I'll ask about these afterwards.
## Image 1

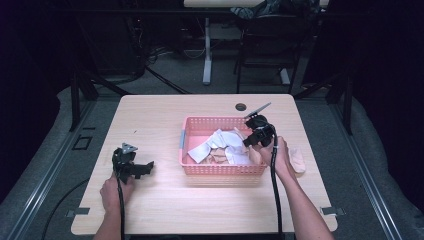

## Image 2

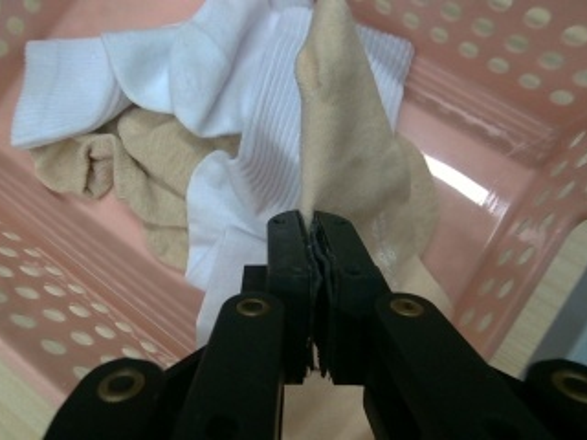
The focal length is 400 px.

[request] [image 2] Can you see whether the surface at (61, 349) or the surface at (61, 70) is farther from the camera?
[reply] My answer is the surface at (61, 70).
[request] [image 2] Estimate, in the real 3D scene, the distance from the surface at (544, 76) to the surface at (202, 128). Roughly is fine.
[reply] It comes to 6 in.
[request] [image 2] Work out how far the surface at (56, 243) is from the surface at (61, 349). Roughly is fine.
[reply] My estimate is 4 in.
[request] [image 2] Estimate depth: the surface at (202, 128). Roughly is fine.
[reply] That's 7 in.
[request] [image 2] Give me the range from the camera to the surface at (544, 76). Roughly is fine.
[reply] Maybe 7 in.
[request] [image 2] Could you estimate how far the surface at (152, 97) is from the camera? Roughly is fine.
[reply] 7 in, roughly.
